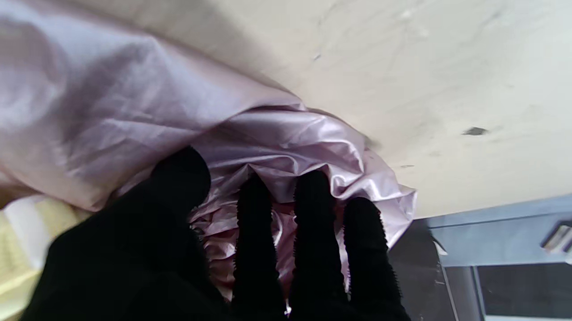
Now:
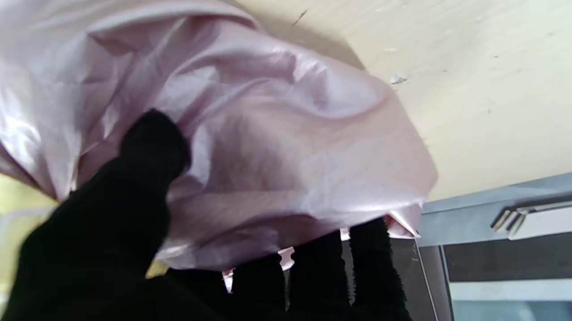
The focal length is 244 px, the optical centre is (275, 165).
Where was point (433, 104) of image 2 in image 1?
[537, 61]
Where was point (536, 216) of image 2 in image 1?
out of view
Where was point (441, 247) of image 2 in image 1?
[474, 268]
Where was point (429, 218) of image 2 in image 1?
[457, 230]
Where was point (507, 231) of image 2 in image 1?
[565, 252]
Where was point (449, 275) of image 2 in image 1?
[484, 305]
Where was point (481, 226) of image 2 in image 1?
[529, 245]
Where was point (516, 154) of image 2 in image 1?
out of view
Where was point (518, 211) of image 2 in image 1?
out of view
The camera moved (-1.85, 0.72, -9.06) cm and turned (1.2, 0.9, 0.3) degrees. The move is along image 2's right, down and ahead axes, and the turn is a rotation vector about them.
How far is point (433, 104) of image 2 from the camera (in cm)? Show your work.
Match in image 1: (537, 61)
Lens distortion: too large to triangulate
Depth ≈ 19.1 cm
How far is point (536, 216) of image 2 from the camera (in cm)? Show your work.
Match in image 1: out of view, so can't triangulate
Depth ≈ 37.9 cm
